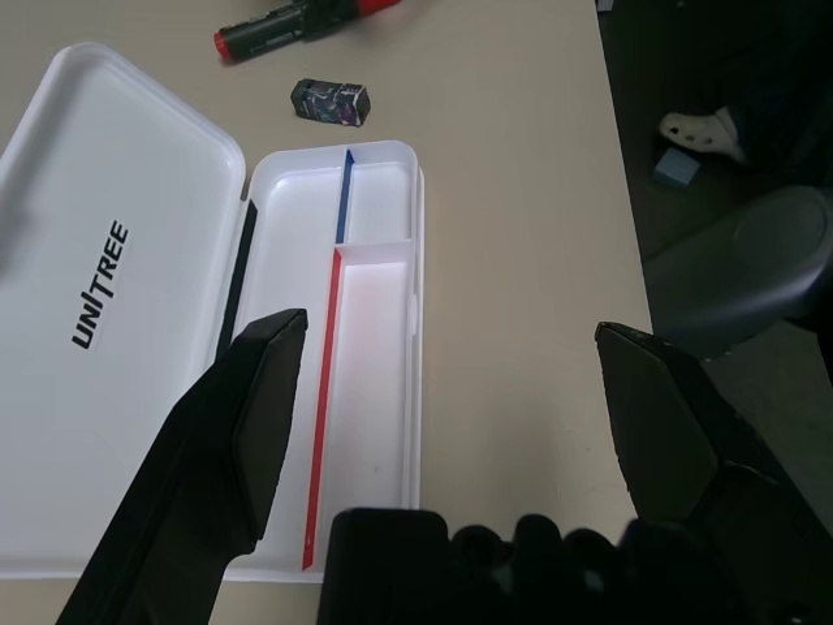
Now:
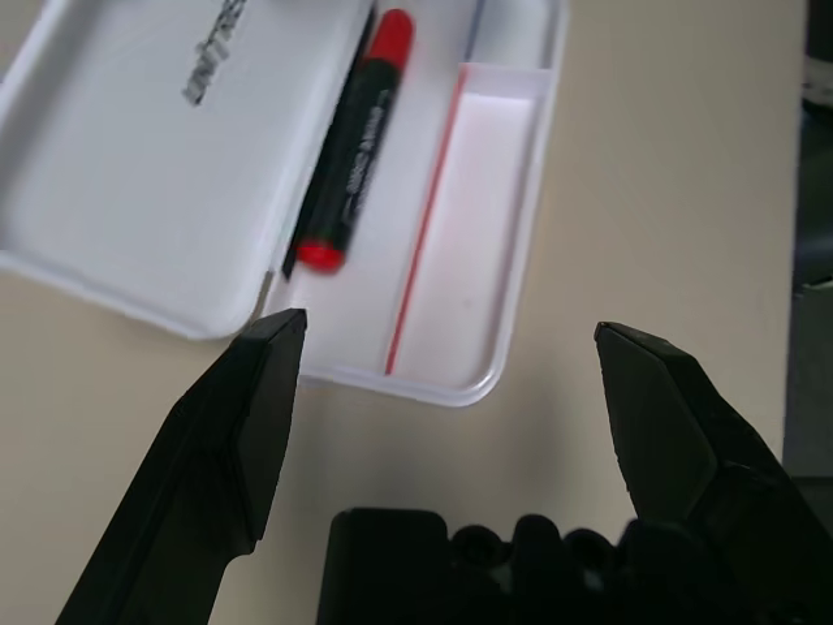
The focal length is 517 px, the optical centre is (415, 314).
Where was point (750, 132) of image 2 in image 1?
[597, 257]
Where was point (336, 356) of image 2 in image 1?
[258, 554]
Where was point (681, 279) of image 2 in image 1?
[564, 407]
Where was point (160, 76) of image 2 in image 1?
[45, 335]
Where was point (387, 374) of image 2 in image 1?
[306, 568]
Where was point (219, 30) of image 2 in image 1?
[100, 275]
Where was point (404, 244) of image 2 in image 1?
[308, 425]
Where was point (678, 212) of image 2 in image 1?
[550, 343]
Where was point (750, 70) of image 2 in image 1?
[585, 203]
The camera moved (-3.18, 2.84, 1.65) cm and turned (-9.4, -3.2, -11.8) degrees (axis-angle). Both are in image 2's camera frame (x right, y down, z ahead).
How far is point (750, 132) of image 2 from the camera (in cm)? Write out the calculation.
In image 1: (597, 257)
Lens distortion: small
Corrected for the turn = (597, 257) rotated by (9.4, 3.2, 11.8) degrees = (653, 211)
Parallax in x = 653 - 750 = -97 px
Pixels from centre = 653 - 415 = 238 px
Depth = (focal length * move right - pixels from centre * move ahead) / parallax = (517 * (-3.18) - 238 * 1.65) / (-97) = (-1644.06 - 392.7) / (-97) = -2036.76 / (-97) = 21.0 cm
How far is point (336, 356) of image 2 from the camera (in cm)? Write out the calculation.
In image 1: (258, 554)
Lens distortion: small
Corrected for the turn = (258, 554) rotated by (9.4, 3.2, 11.8) degrees = (262, 424)
Parallax in x = 262 - 336 = -74 px
Pixels from centre = 262 - 415 = -153 px
Depth = (focal length * move right - pixels from centre * move ahead) / parallax = (517 * (-3.18) - (-153) * 1.65) / (-74) = (-1644.06 - (-252.45)) / (-74) = -1391.61 / (-74) = 18.8 cm
